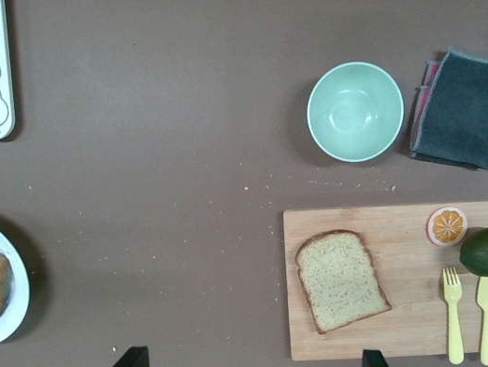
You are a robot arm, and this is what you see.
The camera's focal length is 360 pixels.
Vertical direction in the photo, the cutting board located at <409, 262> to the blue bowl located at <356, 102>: up.
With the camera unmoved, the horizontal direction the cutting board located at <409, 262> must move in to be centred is left.
